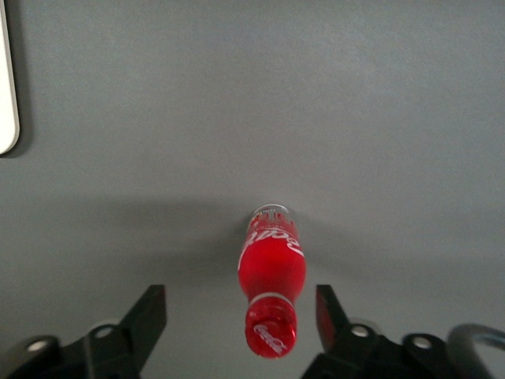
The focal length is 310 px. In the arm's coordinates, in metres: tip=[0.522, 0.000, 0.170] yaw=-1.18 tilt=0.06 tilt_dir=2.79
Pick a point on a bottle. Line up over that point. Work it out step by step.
Bottle: at (272, 260)
Spot straight below the gripper: (247, 244)
Gap right in the picture ≈ 0.019 m
Gap up in the picture ≈ -0.002 m
Picture right, in the arm's axes = (cos(yaw), sin(yaw)) = (cos(-1.18), sin(-1.18)) = (0.381, -0.925)
Picture up, in the arm's axes = (-sin(yaw), cos(yaw)) = (0.925, 0.381)
Move = gap right × picture right + gap up × picture up = 0.019 × (0.381, -0.925) + (-0.002) × (0.925, 0.381) = (0.005, -0.018) m
New position = tip + move = (0.522, 0.000) + (0.005, -0.018) = (0.527, -0.018) m
Distance to move = √(0.005² + (-0.018)²) = 0.019 m
Lined up to begin with (within 0.02 m)? 0.019 < 0.02, so yes
